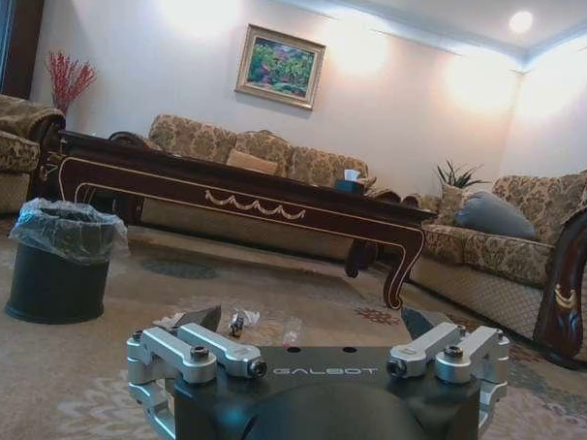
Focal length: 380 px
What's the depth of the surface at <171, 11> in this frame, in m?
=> Looks like 3.60 m.
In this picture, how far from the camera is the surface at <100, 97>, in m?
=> The surface at <100, 97> sits about 3.55 m away.
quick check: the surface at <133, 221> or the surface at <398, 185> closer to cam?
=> The surface at <133, 221>, by the look of it.
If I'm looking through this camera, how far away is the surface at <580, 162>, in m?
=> I'd estimate 3.18 m.
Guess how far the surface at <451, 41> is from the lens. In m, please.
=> 4.01 m from the camera.
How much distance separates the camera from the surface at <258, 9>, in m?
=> Close to 3.71 m.
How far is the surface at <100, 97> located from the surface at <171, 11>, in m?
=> Around 1.06 m.
